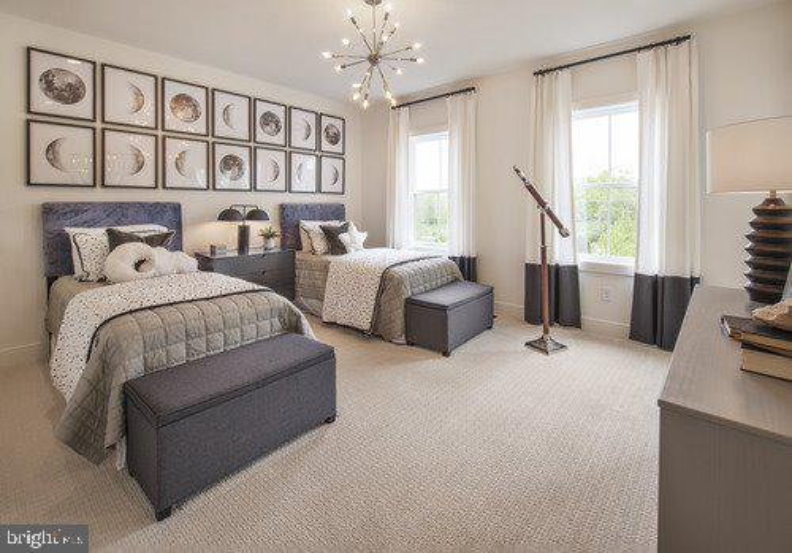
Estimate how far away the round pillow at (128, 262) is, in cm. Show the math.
Edge pixels: (103, 262), (156, 262)
Physical size ≈ 37.8 cm
Size in pixels = 156 − 103 = 53 px
Focal length ≈ 410 px
Depth = focal length × physical size ÷ size in pixels = 410 × 37.8 ÷ 53 = 292.4 cm
